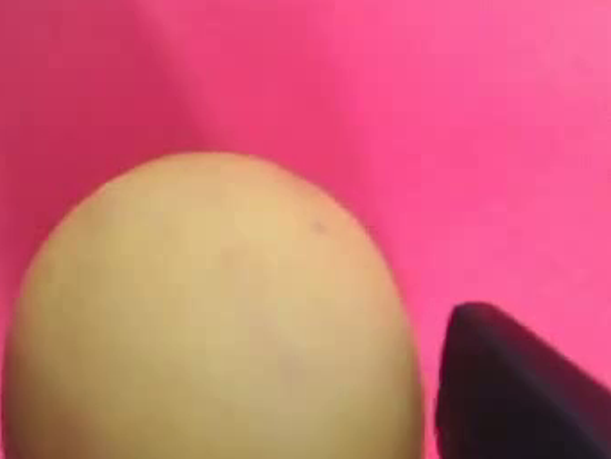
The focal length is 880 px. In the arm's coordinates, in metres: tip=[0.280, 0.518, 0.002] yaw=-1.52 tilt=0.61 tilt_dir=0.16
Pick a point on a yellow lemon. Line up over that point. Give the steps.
Yellow lemon: at (210, 354)
Where the gripper would land: (183, 353)
Gap right in the picture ≈ 0.004 m
Gap up in the picture ≈ 0.000 m
Picture right, in the arm's axes = (cos(yaw), sin(yaw)) = (cos(-1.52), sin(-1.52)) = (0.051, -0.999)
Picture up, in the arm's axes = (-sin(yaw), cos(yaw)) = (0.999, 0.051)
Move = gap right · picture right + gap up · picture up = 0.004 · (0.051, -0.999) + 0.000 · (0.999, 0.051) = (0.000, -0.004) m
Goal = tip + move = (0.280, 0.518) + (0.000, -0.004) = (0.280, 0.514) m
Length of the move = √(0.000² + (-0.004)²) = 0.004 m
Lined up before moving (within 0.02 m)? 0.004 < 0.02, so yes
